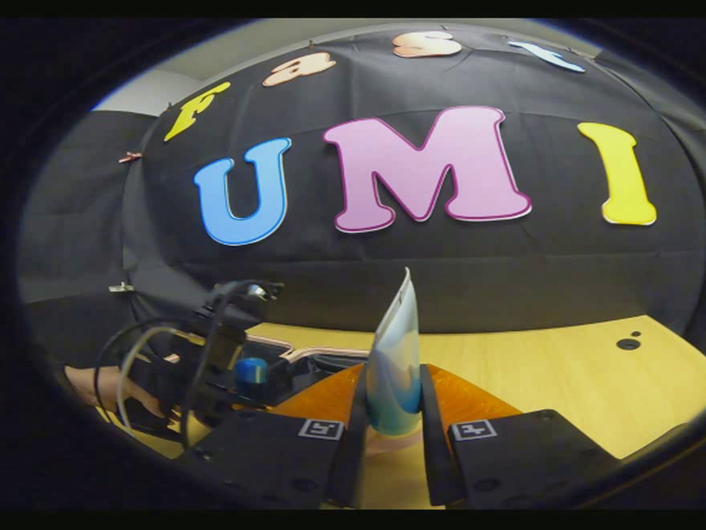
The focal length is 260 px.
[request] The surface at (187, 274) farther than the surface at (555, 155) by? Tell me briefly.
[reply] About 39.7 cm.
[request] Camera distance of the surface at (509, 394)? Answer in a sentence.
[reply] It's about 28.1 cm away.
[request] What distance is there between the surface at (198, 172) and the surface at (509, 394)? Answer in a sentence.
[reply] I get 94.3 cm.
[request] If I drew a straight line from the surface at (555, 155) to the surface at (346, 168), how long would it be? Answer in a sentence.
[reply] They're about 42.5 cm apart.
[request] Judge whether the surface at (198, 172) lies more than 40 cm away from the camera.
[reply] Yes
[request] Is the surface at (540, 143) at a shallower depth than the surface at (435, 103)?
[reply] Yes
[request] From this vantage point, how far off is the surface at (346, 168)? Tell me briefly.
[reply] 49.1 cm.
